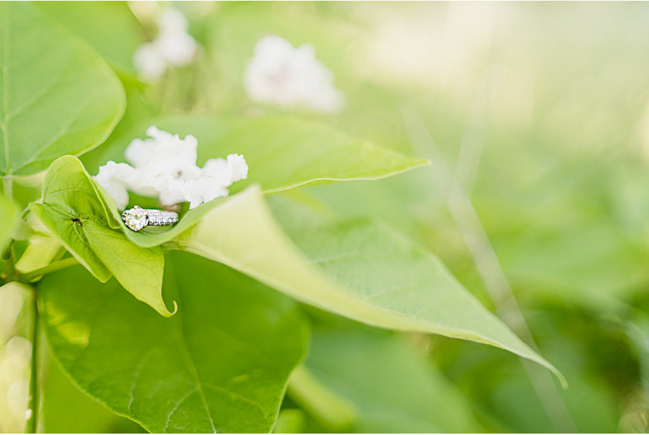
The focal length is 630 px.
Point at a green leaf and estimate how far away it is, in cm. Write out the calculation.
Pixel: (348, 272)
Endpoints: (201, 221), (562, 377)
Span in the image = √((562 - 201)² + (377 - 221)²) = 393 px
True span ≈ 13.1 cm
Depth = focal length · true span / span in the image = 630 · 13.1 / 393 = 21.0 cm
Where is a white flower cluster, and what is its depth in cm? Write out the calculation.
Pixel: (170, 171)
Endpoints: (99, 171), (246, 173)
Span in the image = √((246 - 99)² + (173 - 171)²) = 147 px
True span ≈ 5.0 cm
Depth = focal length · true span / span in the image = 630 · 5.0 / 147 = 21.4 cm
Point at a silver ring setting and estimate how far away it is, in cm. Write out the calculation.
Pixel: (148, 217)
Endpoints: (121, 217), (177, 217)
Span in the image = 177 - 121 = 56 px
True span ≈ 1.8 cm
Depth = focal length · true span / span in the image = 630 · 1.8 / 56 = 20.2 cm
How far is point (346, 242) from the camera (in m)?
0.243
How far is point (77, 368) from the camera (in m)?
0.219
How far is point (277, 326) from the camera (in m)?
0.253
